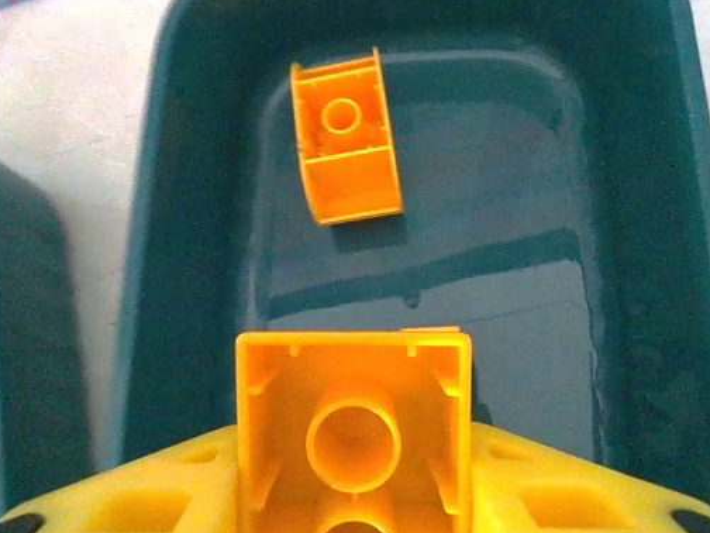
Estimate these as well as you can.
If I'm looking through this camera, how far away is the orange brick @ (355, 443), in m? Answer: It's about 0.086 m away.
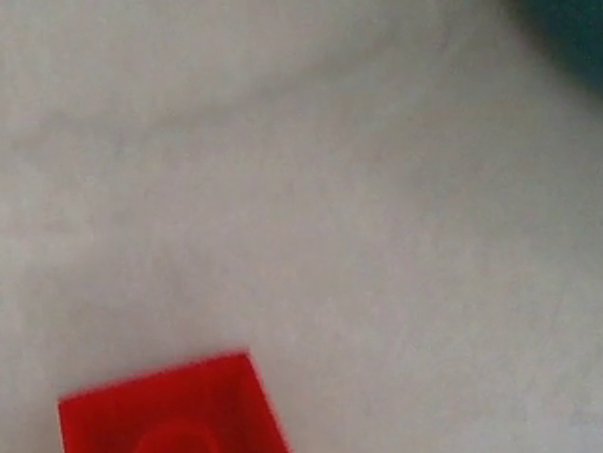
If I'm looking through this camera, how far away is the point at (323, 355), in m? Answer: It's about 0.128 m away.
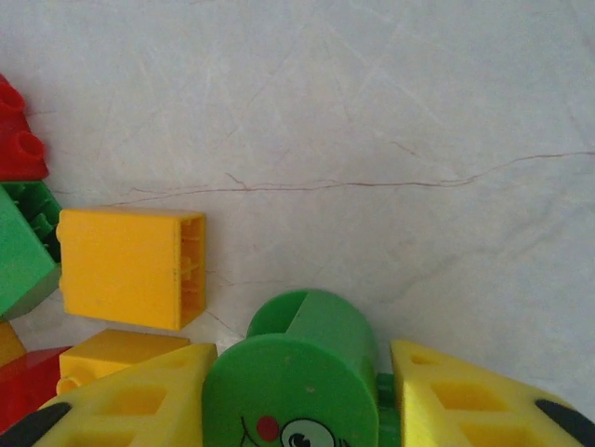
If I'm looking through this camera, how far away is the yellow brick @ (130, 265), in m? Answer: It's about 0.099 m away.
